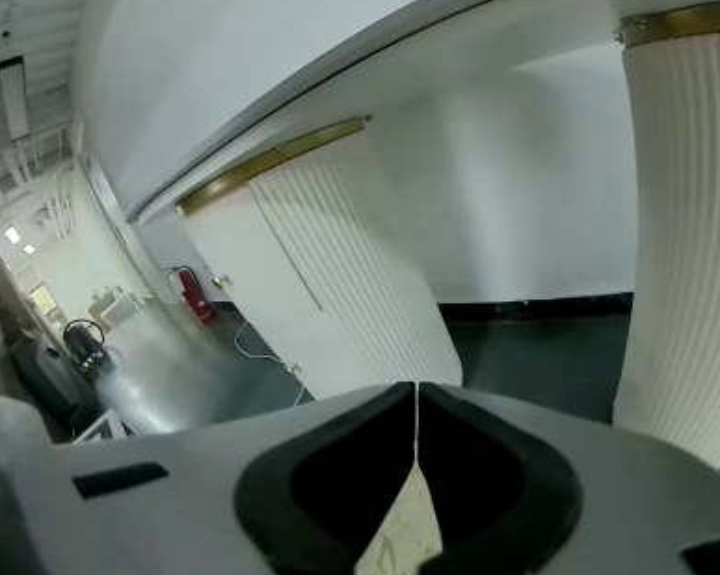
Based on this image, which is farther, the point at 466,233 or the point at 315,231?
the point at 466,233

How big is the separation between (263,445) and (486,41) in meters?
0.240

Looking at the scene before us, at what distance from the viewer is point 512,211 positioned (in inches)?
24.72

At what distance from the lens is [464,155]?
0.604 meters

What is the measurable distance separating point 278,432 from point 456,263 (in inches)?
32.08

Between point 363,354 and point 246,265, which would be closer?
point 246,265

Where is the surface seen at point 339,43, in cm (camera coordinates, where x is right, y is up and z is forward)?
(-2.0, 15.0, 13.9)

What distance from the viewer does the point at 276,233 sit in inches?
15.75

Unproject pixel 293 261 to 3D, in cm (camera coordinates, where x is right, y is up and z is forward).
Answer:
(-10.1, 3.8, 42.5)

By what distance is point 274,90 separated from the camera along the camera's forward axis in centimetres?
18.3

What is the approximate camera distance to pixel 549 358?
2.236ft

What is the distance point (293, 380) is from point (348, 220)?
0.909 m

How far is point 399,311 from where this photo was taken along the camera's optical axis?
1.770 ft

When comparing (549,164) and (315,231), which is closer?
(315,231)

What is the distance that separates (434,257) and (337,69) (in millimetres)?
729

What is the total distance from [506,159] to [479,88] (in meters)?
0.180

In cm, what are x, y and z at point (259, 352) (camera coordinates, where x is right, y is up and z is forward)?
(-50.6, -33.1, 142.7)

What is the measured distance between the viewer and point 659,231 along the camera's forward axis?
0.185 m

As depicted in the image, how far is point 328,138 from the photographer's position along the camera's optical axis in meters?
0.390

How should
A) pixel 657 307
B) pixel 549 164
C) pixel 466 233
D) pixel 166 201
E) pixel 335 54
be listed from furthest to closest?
pixel 466 233 > pixel 549 164 > pixel 166 201 > pixel 657 307 > pixel 335 54

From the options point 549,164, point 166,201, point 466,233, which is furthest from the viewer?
point 466,233

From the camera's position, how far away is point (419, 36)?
0.418ft

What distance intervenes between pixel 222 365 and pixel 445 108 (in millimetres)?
1633
